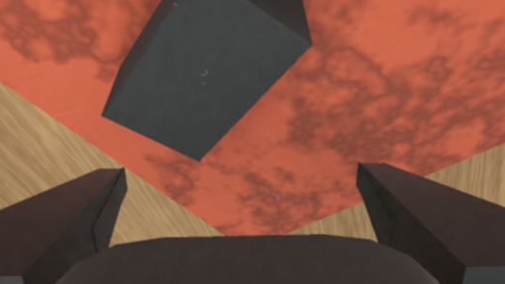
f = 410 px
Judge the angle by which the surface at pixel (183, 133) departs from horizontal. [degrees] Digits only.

0

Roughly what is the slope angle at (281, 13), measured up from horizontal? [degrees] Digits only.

90

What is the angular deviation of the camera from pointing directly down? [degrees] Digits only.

45

